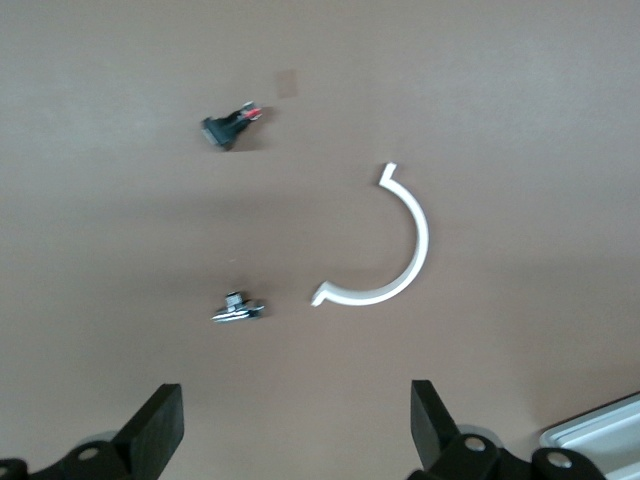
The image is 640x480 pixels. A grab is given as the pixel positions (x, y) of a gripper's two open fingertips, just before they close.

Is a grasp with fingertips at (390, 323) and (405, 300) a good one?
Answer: No

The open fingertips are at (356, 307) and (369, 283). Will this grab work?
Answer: Yes

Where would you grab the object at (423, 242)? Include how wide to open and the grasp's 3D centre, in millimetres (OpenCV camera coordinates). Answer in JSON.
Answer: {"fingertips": [[401, 260], [422, 272]], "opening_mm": 30, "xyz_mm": [109, 27, 475]}

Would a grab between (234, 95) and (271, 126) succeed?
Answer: Yes

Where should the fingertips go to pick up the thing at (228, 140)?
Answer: [[219, 107], [252, 136]]

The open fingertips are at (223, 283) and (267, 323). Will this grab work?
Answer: Yes

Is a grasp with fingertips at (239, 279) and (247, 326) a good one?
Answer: Yes

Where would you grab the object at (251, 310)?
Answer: [[232, 283], [241, 323]]

